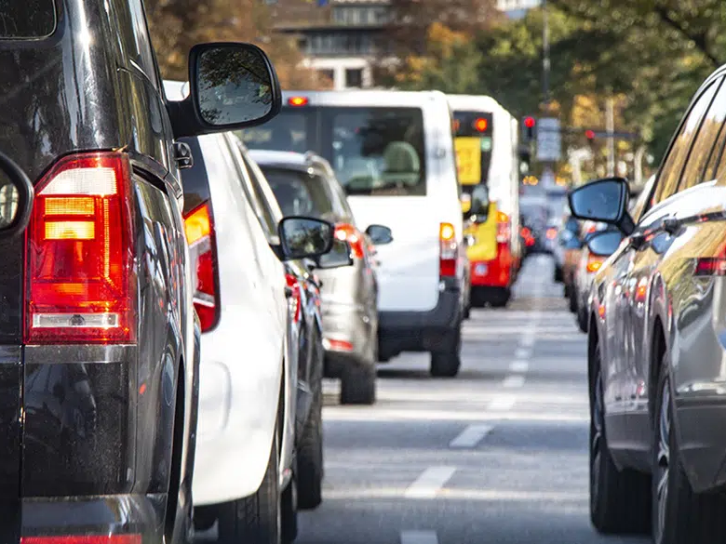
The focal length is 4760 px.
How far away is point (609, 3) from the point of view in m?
77.1

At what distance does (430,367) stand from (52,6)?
103ft

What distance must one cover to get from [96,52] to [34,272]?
1.59ft

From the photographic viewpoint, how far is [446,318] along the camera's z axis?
3888 centimetres

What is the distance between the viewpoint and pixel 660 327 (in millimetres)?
15260

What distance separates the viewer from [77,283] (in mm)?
9288

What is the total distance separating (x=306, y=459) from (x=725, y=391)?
6.38 metres

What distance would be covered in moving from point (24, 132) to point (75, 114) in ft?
0.37

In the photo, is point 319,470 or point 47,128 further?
point 319,470

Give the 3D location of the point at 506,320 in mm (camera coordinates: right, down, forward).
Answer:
(1938, 652, 64193)

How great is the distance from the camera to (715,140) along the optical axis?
15.9 metres

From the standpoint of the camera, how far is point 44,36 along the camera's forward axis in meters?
9.34

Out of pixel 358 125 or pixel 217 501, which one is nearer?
pixel 217 501

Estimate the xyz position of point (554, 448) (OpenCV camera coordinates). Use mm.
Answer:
(1031, 954, 25690)

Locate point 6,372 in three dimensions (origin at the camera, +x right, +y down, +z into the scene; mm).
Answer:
(-682, 192, 9100)

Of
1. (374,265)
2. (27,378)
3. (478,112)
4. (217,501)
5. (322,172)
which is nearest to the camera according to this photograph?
(27,378)

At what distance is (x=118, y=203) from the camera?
937 cm

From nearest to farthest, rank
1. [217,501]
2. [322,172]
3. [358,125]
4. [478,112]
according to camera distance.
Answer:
1. [217,501]
2. [322,172]
3. [358,125]
4. [478,112]

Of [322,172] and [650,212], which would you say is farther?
[322,172]

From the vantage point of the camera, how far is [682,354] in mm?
14112

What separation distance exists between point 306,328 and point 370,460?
21.3 feet

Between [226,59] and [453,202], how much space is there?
93.0 feet

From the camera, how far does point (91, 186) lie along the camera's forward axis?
30.6 ft
